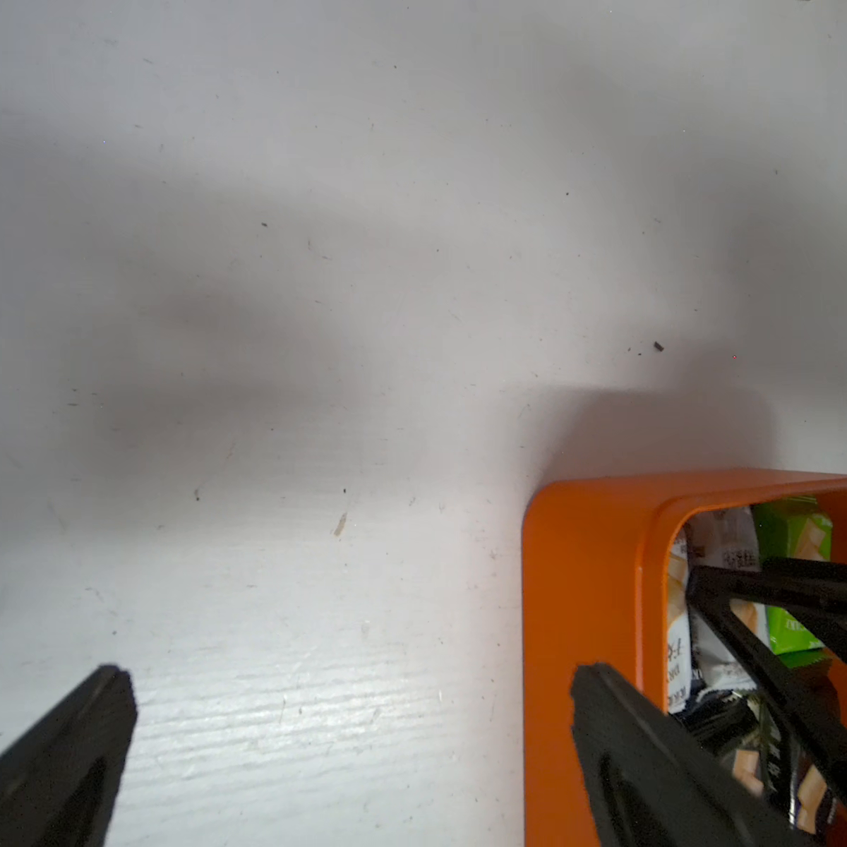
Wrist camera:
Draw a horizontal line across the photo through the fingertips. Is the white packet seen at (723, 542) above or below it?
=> The white packet seen at (723, 542) appears above the fingertips in the photo.
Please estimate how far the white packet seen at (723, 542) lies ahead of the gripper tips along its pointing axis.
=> About 9.5 centimeters along the axis.
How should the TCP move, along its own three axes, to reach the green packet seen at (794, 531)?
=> Move 20.6 centimeters to the right, 5.8 centimeters down and 11.3 centimeters forward.
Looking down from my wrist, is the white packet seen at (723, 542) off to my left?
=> No.
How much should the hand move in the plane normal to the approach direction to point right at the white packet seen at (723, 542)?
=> The in-plane displacement from the gripper axis to the white packet seen at (723, 542) amounts to 15.6 centimeters to the right and 4.8 centimeters down.
